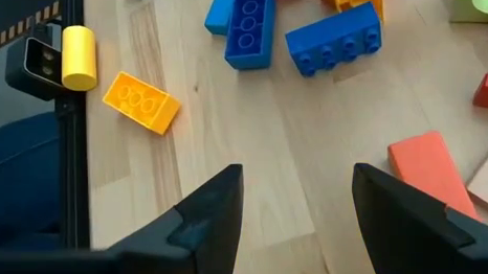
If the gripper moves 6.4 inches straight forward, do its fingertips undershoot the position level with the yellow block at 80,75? yes
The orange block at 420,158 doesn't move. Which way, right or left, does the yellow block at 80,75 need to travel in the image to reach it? right
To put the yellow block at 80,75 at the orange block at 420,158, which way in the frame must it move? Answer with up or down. down
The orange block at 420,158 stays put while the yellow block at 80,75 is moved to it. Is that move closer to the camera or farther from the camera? closer
